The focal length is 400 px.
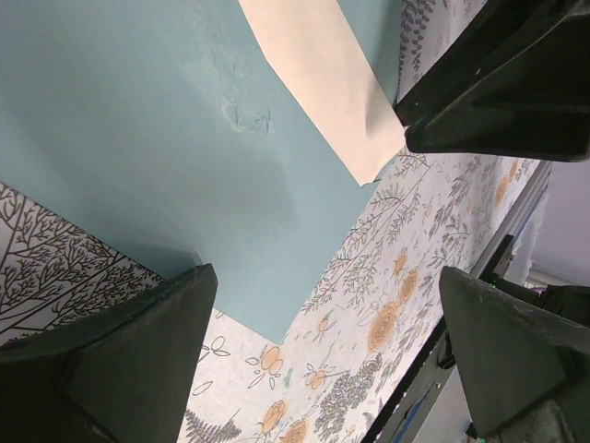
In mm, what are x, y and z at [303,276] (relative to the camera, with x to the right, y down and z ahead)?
(5, 28, 205)

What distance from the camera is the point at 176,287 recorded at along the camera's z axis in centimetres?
12.0

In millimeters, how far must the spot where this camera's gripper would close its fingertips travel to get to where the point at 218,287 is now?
44

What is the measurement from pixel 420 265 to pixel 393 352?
8.0 centimetres

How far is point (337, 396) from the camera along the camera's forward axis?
0.917ft

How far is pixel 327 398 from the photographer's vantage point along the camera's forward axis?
269 millimetres

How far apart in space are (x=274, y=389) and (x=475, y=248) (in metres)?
0.324

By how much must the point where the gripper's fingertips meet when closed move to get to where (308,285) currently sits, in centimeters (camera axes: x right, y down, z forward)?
(-0.3, 1.4, 6.3)

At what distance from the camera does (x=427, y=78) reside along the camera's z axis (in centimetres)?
20.3

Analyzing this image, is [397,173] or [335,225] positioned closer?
[335,225]

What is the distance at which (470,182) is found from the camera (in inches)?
14.21

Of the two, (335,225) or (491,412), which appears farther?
(335,225)

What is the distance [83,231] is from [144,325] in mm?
39

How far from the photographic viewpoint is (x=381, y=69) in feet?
0.659

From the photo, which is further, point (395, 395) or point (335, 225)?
point (395, 395)

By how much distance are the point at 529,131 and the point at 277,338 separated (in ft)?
0.517

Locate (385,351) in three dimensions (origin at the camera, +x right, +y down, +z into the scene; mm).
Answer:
(76, 108, 324)

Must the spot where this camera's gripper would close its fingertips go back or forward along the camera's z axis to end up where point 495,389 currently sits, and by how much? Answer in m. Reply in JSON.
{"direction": "back", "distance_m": 0.054}

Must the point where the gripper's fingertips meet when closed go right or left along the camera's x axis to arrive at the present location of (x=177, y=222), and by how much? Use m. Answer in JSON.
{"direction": "left", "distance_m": 0.051}

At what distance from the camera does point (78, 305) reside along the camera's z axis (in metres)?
0.124

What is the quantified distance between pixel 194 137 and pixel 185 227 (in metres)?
0.032

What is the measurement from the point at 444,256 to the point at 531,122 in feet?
0.705

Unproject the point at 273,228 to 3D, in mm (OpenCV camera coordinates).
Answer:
(-9, 3, 178)

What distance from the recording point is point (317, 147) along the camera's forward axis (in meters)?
0.183

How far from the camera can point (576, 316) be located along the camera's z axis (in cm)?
40.8

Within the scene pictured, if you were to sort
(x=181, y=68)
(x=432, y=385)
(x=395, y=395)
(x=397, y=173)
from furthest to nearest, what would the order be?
(x=432, y=385)
(x=395, y=395)
(x=397, y=173)
(x=181, y=68)

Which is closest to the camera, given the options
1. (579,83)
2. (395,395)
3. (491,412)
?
(491,412)
